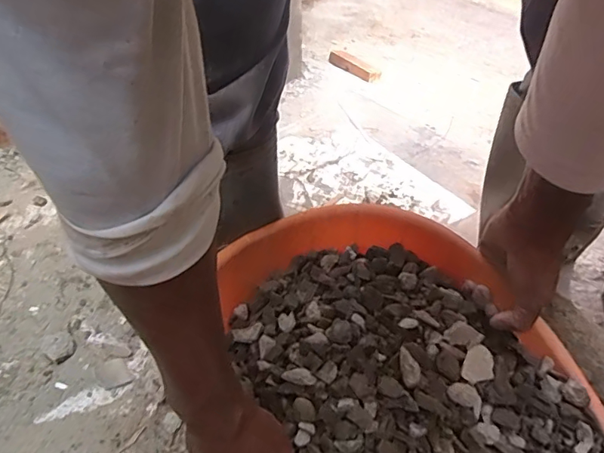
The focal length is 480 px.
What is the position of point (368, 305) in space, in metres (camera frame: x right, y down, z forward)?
(0.071, 0.085, 0.536)

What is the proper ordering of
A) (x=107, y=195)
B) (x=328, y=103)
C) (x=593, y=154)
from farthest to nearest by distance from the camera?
(x=328, y=103) → (x=593, y=154) → (x=107, y=195)

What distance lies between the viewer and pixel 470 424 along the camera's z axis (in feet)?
1.590

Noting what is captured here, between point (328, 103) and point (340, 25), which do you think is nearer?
point (328, 103)

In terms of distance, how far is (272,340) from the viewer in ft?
1.702

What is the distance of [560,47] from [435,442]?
359 millimetres

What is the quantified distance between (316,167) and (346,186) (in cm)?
9.6

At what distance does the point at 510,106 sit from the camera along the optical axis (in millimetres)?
589

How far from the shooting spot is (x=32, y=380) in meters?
0.684

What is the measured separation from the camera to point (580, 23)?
30.5 cm

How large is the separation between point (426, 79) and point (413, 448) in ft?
4.088

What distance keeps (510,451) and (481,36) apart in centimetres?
153.1

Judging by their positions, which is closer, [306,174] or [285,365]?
[285,365]

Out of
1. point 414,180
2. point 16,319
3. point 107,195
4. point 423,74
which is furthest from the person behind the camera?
point 423,74

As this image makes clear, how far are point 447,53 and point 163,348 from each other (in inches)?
61.80

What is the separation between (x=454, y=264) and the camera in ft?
1.882

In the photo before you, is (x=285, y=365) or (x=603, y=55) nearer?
(x=603, y=55)

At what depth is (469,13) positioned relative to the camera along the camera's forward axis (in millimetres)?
1791

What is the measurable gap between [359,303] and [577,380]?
214mm

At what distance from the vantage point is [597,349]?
0.603 meters

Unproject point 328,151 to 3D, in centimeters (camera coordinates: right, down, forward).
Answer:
(5.8, -17.4, 110.0)

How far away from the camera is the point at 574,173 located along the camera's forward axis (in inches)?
14.83

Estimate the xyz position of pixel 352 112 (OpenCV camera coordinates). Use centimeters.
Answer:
(12.7, -29.5, 123.2)
